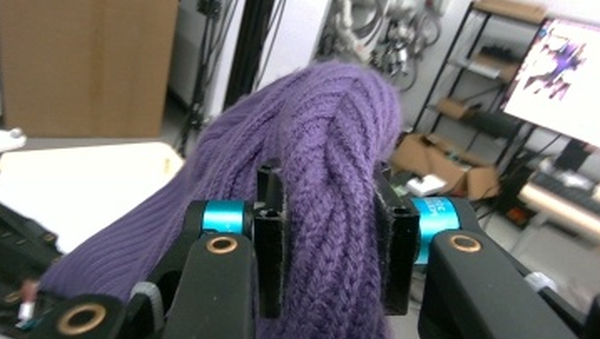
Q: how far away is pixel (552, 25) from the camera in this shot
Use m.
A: Roughly 1.308 m
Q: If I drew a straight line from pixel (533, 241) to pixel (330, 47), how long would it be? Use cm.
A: Roughly 191.5 cm
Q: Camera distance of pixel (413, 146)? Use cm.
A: Roughly 255.4 cm
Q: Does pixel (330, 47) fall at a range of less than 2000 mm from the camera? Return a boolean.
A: False
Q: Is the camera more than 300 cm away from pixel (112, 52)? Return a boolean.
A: False
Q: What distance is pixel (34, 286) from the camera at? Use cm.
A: Roughly 20.3 cm
